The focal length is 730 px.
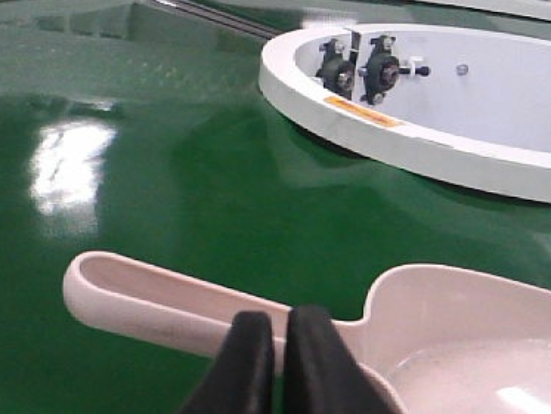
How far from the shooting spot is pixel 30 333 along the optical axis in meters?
0.389

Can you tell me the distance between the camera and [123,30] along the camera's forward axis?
103.7 cm

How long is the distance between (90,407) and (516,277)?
0.993ft

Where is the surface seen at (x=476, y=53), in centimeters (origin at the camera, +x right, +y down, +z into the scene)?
(31.5, -24.1, 114.0)

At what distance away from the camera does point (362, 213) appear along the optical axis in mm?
571

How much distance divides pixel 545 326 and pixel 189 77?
54.6 cm

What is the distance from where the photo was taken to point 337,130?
0.684 m

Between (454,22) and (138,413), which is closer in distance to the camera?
(138,413)

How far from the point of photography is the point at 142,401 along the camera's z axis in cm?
35.2

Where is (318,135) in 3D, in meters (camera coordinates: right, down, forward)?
(0.041, -0.070, 0.704)

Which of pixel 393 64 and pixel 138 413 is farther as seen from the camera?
pixel 393 64

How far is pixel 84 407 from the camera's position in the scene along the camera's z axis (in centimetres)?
34.5

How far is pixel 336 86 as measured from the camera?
3.272ft

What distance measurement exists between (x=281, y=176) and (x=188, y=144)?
0.100 meters

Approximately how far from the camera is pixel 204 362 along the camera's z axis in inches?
15.03

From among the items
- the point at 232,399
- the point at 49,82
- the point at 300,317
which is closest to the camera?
the point at 232,399

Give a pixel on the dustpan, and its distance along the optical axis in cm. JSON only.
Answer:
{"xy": [492, 398], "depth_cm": 37.4}

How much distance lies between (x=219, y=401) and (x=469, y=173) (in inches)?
22.03
